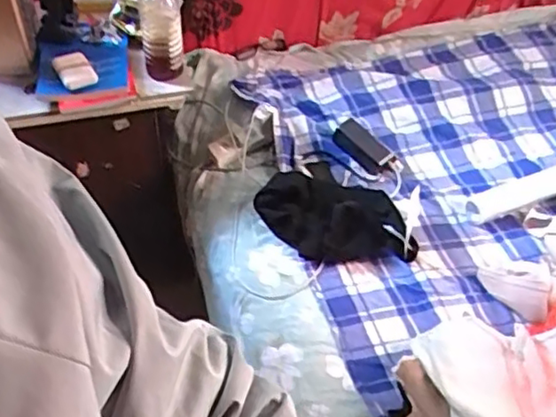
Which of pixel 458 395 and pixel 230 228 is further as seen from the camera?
pixel 230 228

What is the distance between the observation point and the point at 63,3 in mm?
1263

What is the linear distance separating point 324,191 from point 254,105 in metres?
0.262

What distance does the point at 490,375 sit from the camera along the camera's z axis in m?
0.988

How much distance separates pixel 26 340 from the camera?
0.730 ft

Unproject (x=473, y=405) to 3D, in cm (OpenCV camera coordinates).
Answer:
(27.9, 28.3, 92.5)

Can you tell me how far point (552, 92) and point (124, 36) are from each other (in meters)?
1.009

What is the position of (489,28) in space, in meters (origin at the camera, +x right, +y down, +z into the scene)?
(0.602, -0.511, 1.839)

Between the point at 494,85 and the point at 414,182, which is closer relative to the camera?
the point at 414,182

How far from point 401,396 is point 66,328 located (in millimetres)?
905

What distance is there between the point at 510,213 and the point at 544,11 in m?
0.725

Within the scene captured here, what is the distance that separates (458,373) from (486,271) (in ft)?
1.003

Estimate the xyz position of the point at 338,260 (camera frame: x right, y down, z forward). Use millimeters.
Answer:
(117, 101, 1244)

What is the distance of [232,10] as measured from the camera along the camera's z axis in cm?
152.6

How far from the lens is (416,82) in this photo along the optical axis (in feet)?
5.029

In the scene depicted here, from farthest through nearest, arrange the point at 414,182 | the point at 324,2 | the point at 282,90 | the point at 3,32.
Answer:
the point at 324,2
the point at 282,90
the point at 414,182
the point at 3,32

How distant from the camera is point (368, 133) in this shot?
4.773ft

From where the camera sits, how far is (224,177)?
138.0 centimetres

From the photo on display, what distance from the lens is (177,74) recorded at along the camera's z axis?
125.9 centimetres

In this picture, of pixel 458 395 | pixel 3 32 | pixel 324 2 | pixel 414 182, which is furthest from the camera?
pixel 324 2

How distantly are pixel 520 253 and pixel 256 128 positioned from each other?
0.602m

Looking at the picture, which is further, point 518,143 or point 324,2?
point 324,2

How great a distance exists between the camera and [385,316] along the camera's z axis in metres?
1.172
